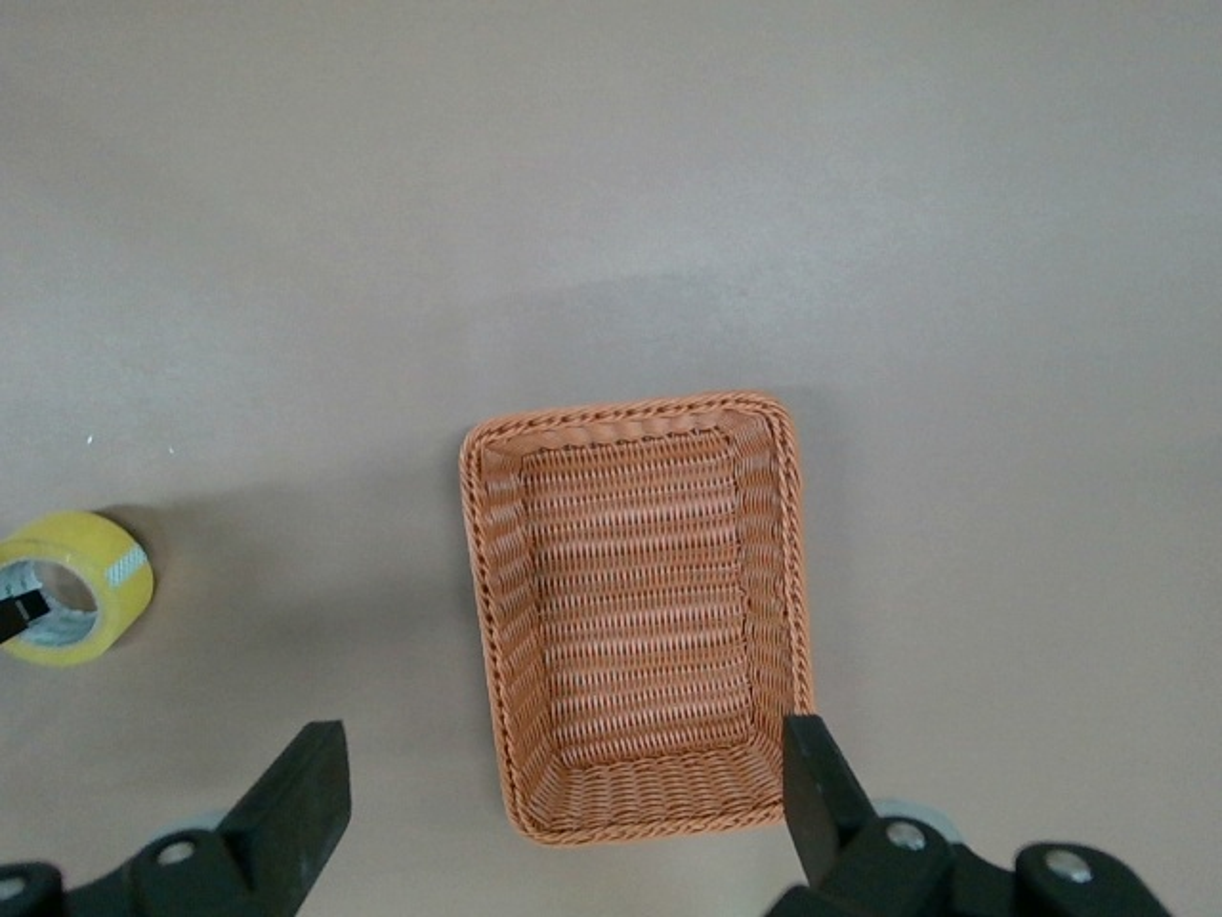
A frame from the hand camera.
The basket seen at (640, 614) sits 604 millimeters from the camera.
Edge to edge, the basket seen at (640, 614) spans 243 millimeters.
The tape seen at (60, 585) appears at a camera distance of 599 millimeters.
